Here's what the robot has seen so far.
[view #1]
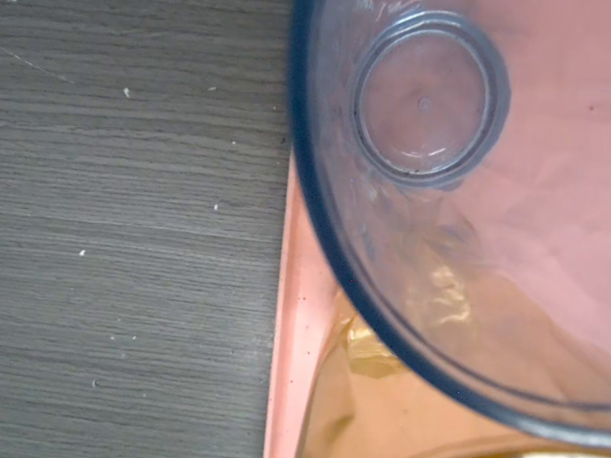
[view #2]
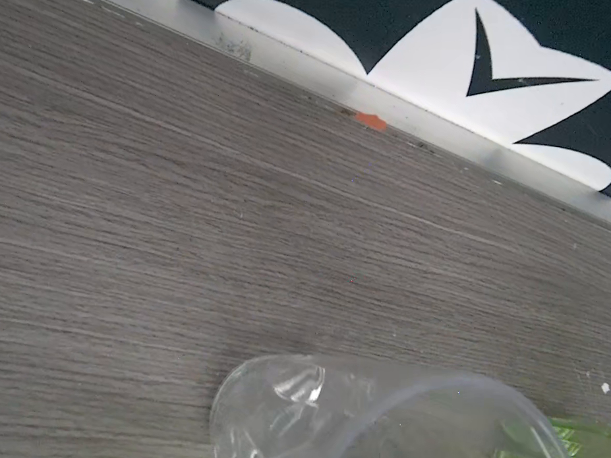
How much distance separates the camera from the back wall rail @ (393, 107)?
28.5cm

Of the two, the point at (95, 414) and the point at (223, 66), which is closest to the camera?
the point at (95, 414)

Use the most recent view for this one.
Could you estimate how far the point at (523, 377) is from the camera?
29.3cm

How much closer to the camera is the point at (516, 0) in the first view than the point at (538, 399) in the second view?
11.9cm

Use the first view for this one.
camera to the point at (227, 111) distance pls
18.9cm

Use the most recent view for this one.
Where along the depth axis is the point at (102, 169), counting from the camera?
21.0cm

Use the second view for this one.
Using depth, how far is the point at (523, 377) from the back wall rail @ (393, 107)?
18.6cm

